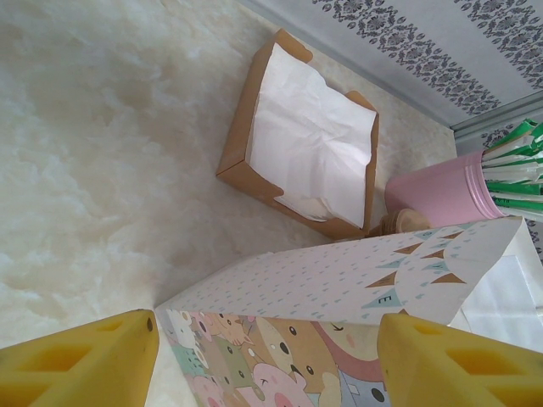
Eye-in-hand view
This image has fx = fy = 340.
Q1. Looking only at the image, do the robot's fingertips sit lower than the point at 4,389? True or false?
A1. false

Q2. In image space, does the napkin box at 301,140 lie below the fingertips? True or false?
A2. false

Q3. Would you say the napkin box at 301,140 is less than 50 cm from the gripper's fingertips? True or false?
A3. true

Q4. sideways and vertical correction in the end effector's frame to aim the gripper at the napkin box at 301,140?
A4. 4.1 cm to the right and 3.7 cm down

